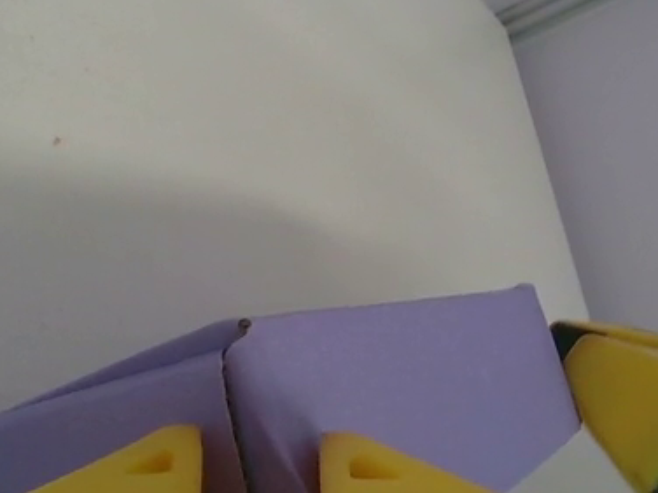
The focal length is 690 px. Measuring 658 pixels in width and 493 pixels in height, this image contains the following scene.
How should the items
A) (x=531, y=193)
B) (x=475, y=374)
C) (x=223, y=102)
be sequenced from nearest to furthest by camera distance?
(x=475, y=374), (x=223, y=102), (x=531, y=193)

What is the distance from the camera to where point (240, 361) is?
90 millimetres

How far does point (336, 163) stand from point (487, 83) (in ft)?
1.22

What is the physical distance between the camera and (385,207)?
38.3 cm

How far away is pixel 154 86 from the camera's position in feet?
0.79

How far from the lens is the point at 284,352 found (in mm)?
97

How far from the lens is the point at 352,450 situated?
8.6cm

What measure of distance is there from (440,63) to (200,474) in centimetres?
51.3

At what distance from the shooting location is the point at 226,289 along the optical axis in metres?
0.24

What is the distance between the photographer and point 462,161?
1.731ft

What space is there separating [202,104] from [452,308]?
0.492ft

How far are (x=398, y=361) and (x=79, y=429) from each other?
0.06m

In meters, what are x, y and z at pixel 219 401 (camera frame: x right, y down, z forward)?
(-0.014, 0.020, 0.088)

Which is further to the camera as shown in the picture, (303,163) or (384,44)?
(384,44)

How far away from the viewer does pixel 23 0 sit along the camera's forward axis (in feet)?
0.65

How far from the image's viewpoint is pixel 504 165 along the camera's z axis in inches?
24.67

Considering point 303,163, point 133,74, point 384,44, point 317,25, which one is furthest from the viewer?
point 384,44

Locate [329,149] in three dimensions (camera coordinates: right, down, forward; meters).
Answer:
(0.000, -0.049, 0.345)

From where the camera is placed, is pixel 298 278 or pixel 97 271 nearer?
pixel 97 271

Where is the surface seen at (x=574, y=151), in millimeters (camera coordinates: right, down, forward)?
(266, -105, 789)

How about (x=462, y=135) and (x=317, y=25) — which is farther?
(x=462, y=135)

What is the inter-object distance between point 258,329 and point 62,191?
12.0 centimetres

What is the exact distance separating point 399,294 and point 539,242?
1.064ft
